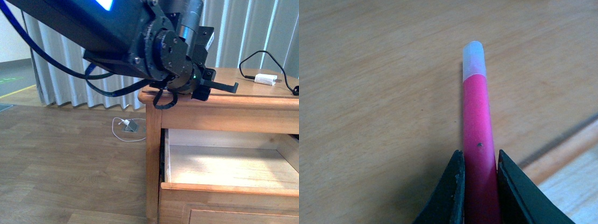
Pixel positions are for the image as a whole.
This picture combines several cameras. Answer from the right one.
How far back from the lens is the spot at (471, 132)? Approximately 0.101 meters.
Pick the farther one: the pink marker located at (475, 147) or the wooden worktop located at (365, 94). My answer is the wooden worktop.
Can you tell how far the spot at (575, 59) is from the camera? That's 0.160 meters.
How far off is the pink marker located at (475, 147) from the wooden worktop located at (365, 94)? Just about 0.103 meters.
